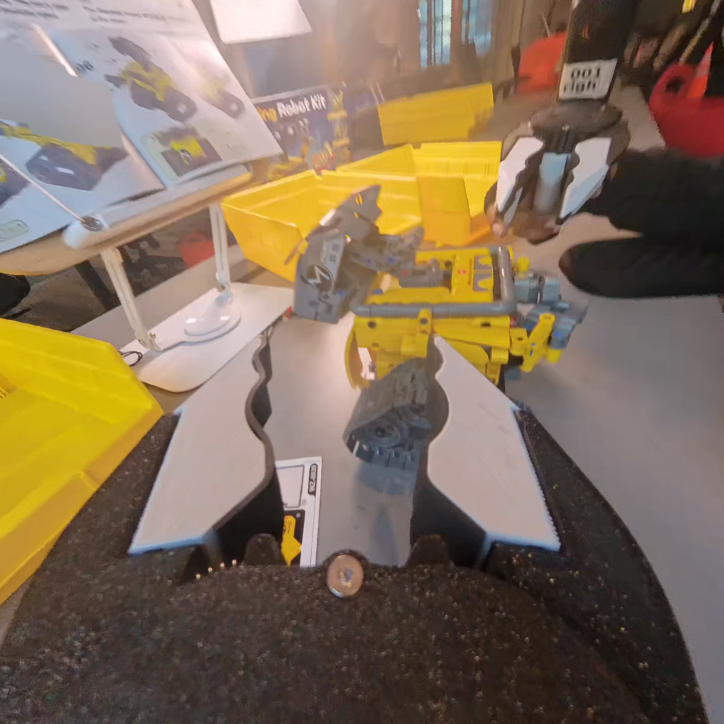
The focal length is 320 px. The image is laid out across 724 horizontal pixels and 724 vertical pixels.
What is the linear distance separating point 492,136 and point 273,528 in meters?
1.105

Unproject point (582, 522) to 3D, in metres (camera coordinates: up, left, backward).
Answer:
(-0.032, -0.044, -0.065)

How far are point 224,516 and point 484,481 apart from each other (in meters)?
0.056

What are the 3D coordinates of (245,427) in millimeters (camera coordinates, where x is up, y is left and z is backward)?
(-18, 31, -85)

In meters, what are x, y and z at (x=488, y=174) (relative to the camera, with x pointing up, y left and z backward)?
(0.347, -0.232, -0.619)

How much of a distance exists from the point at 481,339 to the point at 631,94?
1557 mm

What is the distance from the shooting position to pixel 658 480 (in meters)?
0.207

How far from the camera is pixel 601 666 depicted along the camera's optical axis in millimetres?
43

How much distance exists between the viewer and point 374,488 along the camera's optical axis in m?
0.226

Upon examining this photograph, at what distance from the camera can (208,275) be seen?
1.890ft

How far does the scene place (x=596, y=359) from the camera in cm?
29.6

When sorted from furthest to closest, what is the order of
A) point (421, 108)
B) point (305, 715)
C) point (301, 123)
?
point (421, 108) → point (301, 123) → point (305, 715)

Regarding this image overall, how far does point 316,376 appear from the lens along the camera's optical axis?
1.076ft

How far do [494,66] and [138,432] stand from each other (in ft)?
19.183

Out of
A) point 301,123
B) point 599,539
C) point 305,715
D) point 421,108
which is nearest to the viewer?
point 305,715

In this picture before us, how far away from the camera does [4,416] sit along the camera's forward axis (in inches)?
13.20

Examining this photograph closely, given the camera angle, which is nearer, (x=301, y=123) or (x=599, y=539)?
(x=599, y=539)

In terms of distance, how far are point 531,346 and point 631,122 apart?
3.178ft

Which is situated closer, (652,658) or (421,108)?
(652,658)

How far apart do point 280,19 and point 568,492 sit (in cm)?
88.2

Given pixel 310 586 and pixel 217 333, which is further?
pixel 217 333

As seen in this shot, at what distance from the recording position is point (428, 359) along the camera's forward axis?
0.433ft

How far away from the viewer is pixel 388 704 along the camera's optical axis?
39 millimetres
